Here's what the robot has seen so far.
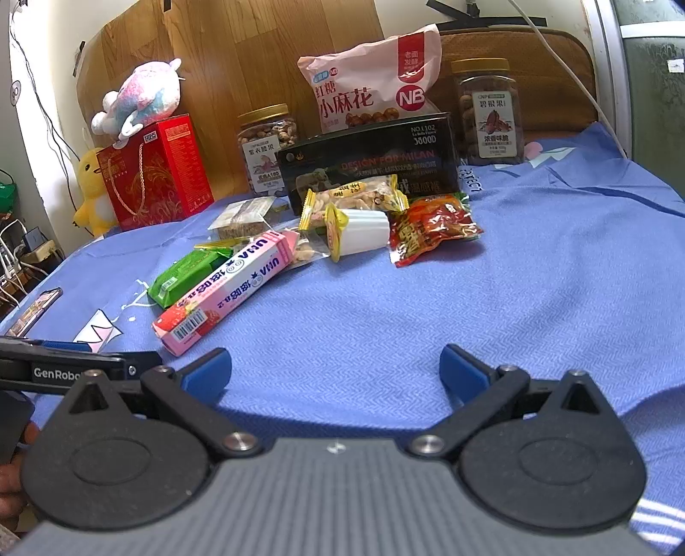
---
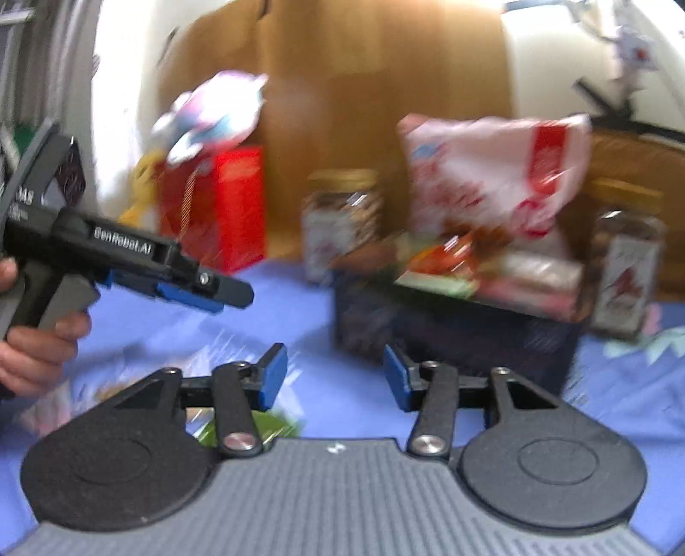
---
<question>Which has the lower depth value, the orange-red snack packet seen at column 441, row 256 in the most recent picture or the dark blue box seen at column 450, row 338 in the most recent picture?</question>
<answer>the dark blue box</answer>
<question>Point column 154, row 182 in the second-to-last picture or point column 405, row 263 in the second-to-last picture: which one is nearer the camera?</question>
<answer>point column 405, row 263 in the second-to-last picture</answer>
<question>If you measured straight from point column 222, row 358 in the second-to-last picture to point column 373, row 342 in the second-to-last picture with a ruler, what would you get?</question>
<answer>8.2 cm</answer>
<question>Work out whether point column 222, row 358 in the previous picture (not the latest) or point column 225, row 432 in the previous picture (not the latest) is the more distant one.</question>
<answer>point column 222, row 358 in the previous picture (not the latest)</answer>
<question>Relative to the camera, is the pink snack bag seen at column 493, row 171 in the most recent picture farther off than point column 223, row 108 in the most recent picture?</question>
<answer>no</answer>
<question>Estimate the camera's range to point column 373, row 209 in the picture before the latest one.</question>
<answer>26.9 cm</answer>
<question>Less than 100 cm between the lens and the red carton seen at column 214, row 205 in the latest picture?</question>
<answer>yes</answer>
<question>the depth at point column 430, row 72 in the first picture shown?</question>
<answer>39.2 cm</answer>
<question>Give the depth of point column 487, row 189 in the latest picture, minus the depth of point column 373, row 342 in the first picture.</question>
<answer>13.9 cm</answer>
